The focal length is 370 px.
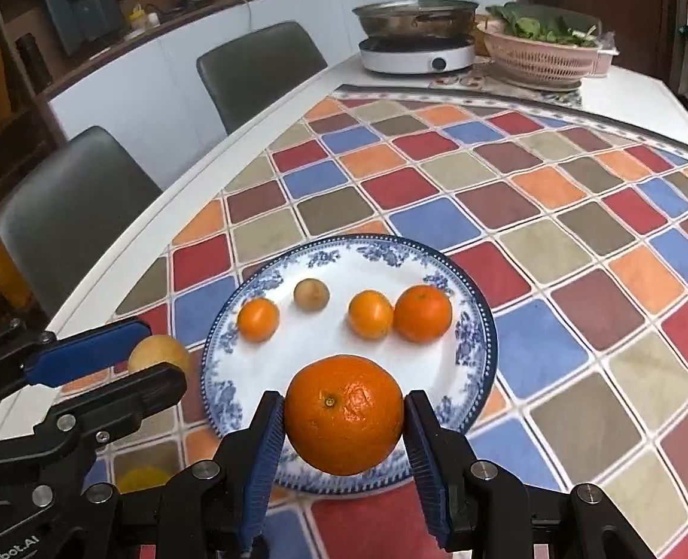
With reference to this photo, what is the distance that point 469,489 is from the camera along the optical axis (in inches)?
2.72

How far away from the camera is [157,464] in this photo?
0.749 ft

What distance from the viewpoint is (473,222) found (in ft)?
1.111

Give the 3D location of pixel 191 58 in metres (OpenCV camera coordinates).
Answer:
(-0.487, -0.719, 0.960)

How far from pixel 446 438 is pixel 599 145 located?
519 millimetres

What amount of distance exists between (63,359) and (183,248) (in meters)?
0.298

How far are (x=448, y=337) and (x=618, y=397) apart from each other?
0.450 feet

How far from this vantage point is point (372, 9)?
0.609 m

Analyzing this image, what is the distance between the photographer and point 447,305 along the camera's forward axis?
0.808 feet

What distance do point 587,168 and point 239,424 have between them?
0.467 meters

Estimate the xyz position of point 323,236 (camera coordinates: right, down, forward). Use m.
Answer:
(-0.020, -0.042, 0.362)

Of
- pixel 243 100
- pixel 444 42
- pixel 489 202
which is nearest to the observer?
pixel 489 202

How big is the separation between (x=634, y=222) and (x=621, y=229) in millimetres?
28

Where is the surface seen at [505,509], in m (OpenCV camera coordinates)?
(0.033, 0.045, 0.058)

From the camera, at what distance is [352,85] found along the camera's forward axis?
670 millimetres

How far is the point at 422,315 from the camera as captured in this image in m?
0.243

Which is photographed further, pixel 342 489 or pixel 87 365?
pixel 342 489

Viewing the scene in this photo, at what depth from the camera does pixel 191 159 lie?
1.096 metres

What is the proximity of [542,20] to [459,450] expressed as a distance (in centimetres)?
89.2

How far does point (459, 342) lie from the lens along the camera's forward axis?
0.246 m

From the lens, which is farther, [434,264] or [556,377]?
[434,264]

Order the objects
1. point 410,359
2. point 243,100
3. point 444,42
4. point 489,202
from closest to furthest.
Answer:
point 410,359, point 489,202, point 444,42, point 243,100

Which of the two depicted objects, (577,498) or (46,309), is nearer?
(577,498)
